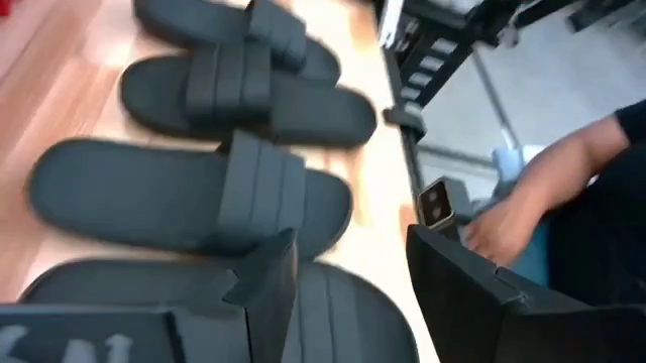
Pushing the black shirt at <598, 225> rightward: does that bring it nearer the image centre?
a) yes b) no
b) no
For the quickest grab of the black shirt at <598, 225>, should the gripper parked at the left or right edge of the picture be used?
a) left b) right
b) right
